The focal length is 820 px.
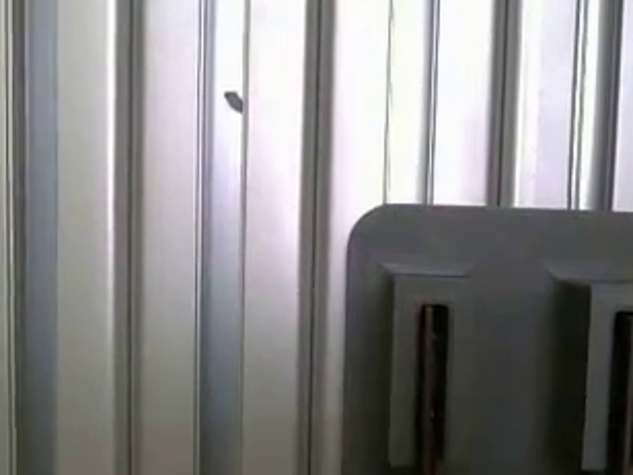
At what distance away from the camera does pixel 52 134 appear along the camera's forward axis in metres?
0.181

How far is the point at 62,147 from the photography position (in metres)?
0.181

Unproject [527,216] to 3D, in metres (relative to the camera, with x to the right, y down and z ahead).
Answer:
(0.044, -0.004, 0.166)

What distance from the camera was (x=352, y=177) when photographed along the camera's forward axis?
6.97 inches

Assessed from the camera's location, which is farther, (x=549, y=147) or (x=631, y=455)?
(x=549, y=147)

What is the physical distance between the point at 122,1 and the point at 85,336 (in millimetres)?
71

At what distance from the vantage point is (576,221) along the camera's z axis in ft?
0.544

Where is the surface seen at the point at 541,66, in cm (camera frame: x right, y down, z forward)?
(4.8, -3.6, 17.5)

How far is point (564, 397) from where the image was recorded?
0.162 metres

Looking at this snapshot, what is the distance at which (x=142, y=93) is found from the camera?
18.0 centimetres

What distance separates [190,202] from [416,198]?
0.159 feet

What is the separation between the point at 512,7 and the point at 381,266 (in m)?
0.063

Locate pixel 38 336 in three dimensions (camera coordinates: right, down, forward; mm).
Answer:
(-60, 22, 180)

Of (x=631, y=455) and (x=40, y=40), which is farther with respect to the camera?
(x=40, y=40)

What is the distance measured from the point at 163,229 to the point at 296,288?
31mm

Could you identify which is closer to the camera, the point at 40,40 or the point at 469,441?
the point at 469,441

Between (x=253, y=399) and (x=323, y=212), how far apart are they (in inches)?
1.71

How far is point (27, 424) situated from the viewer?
0.180m

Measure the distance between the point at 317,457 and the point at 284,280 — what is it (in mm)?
39

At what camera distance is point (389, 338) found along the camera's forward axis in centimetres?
16.5

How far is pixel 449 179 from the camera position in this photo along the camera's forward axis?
0.176m
